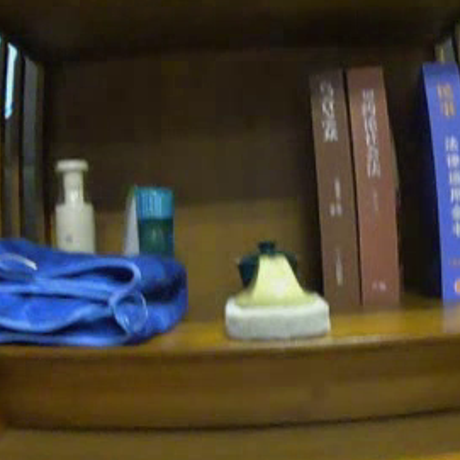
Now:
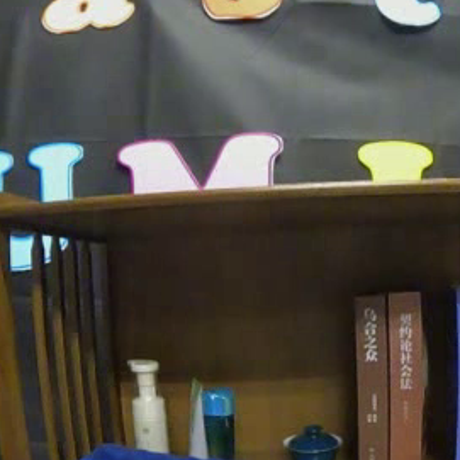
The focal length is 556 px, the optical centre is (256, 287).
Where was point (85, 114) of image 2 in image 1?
out of view
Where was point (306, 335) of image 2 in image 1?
[261, 153]
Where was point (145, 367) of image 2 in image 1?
[72, 166]
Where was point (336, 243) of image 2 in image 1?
[293, 56]
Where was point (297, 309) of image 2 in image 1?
[249, 127]
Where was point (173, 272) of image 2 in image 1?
[114, 93]
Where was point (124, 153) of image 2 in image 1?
hidden
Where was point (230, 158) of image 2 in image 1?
hidden
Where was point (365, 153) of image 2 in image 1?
hidden
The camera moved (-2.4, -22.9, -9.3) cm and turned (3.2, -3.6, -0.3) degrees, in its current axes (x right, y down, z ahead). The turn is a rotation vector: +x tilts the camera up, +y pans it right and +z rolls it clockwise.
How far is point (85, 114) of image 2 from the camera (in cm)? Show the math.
In image 1: out of view, so can't triangulate
Depth: about 111.0 cm
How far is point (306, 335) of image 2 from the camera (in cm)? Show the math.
In image 1: (261, 153)
Lens distortion: too large to triangulate
Depth: about 78.1 cm
